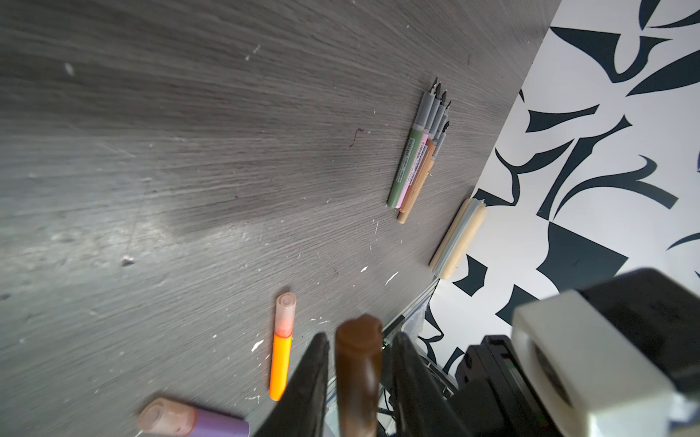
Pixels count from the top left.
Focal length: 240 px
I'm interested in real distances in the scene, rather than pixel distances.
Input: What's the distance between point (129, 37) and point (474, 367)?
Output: About 20.9 cm
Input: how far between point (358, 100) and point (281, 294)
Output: About 15.3 cm
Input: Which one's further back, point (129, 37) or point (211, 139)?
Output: Point (211, 139)
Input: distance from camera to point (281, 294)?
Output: About 20.0 cm
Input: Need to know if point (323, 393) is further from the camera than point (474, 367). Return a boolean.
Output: False
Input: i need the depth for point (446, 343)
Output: About 75.2 cm
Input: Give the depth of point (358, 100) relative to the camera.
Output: About 16.9 cm
